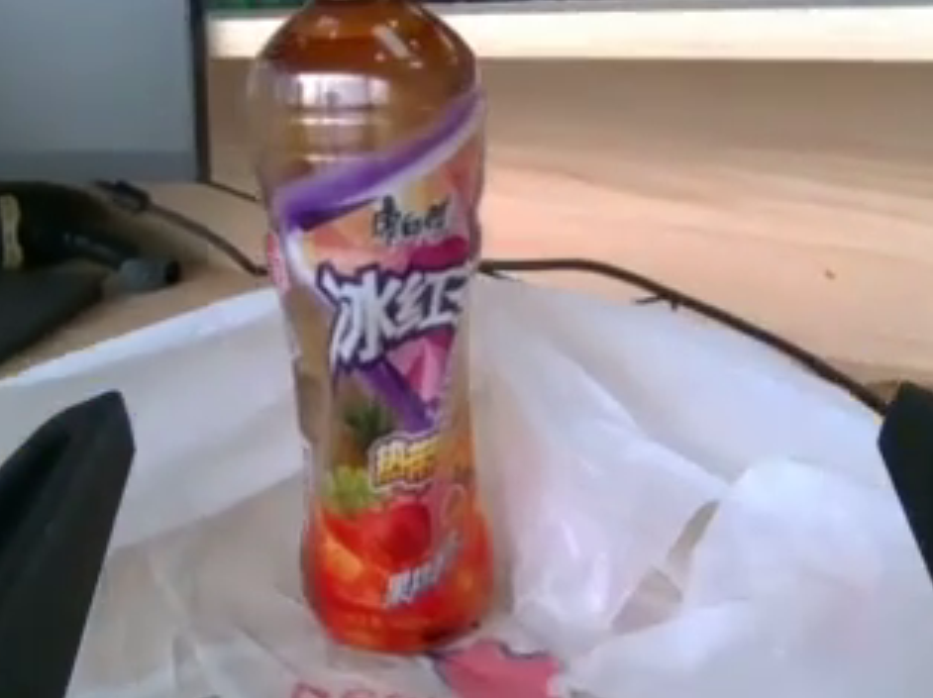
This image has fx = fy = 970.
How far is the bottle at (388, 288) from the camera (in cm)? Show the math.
Physical size ≈ 5.1 cm
Endpoints: (281, 291), (468, 287)
Size in pixels = √((468 - 281)² + (291 - 287)²) = 187 px
Depth = focal length · physical size / size in pixels = 970 · 5.1 / 187 = 26.5 cm
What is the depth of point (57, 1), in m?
0.50
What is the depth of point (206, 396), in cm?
33.9
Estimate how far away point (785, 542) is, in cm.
26.3
